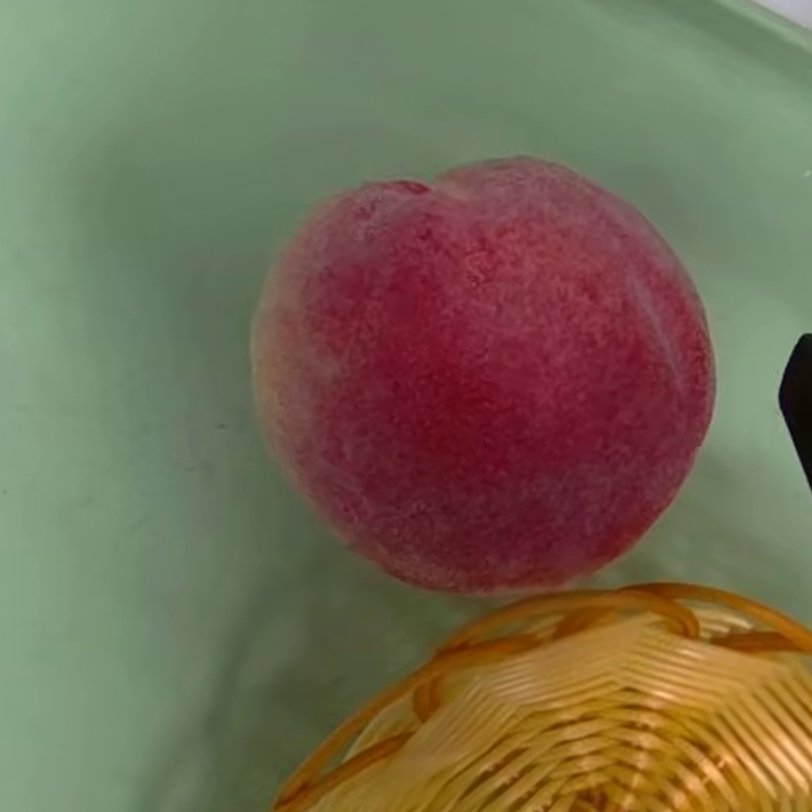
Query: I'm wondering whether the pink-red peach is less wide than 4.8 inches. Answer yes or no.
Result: Yes.
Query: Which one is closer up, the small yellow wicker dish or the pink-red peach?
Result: The pink-red peach.
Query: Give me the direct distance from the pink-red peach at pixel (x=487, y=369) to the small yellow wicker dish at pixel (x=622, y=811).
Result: 4.0 inches.
